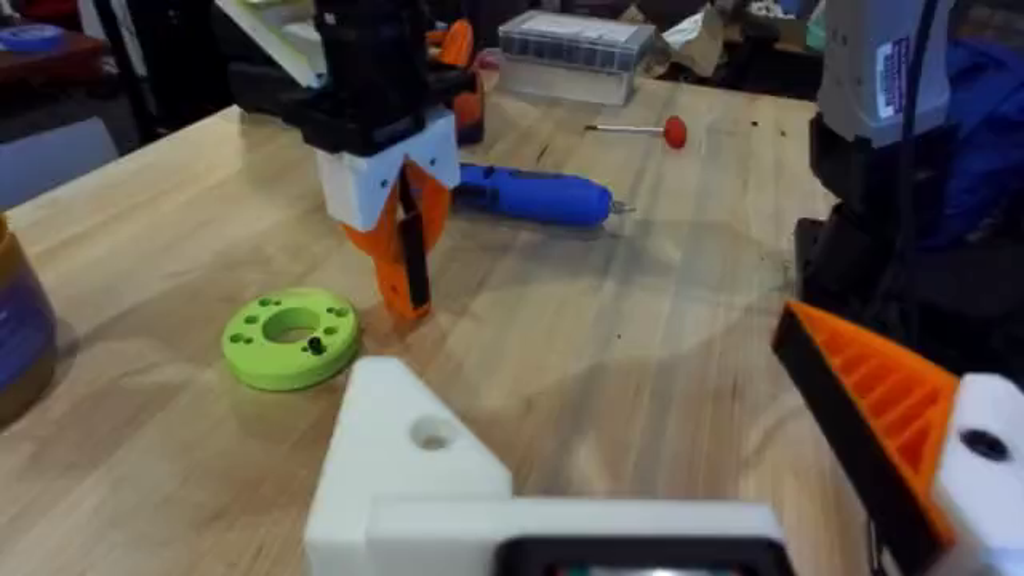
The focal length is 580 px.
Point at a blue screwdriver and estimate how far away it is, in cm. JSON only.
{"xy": [541, 197], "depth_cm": 52.9}
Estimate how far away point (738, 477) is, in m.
0.34
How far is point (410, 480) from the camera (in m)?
0.12
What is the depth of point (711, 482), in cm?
33.4
